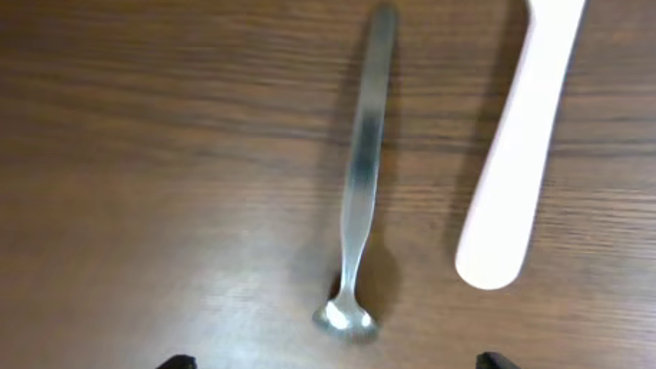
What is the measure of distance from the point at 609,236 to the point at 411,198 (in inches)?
2.68

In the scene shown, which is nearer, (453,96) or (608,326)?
(453,96)

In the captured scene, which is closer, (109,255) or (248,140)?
(248,140)

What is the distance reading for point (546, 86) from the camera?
137mm

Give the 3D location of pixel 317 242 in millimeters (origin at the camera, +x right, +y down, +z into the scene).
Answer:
(-4, 23, 183)

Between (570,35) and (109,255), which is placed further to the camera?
(109,255)

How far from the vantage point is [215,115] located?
0.556 feet

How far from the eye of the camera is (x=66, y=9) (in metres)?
0.165

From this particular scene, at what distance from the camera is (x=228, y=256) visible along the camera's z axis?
196mm

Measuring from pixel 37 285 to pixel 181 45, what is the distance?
156 mm

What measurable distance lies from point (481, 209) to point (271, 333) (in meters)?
0.113

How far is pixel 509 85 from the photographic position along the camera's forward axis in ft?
0.465

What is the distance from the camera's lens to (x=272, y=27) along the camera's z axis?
151 millimetres

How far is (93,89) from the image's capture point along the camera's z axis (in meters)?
0.177

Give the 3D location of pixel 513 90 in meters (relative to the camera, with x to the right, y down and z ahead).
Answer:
(0.055, -0.028, 0.139)

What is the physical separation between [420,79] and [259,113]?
5.6 cm

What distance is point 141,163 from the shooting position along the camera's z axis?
0.186 metres

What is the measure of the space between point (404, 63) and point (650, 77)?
7.0cm

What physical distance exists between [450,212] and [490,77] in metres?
0.048

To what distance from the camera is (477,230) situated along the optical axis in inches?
6.28

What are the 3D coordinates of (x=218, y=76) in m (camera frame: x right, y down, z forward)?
(-0.037, -0.037, 0.163)

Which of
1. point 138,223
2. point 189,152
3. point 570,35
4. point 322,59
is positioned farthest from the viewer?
point 138,223

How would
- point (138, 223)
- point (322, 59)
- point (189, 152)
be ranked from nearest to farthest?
point (322, 59), point (189, 152), point (138, 223)
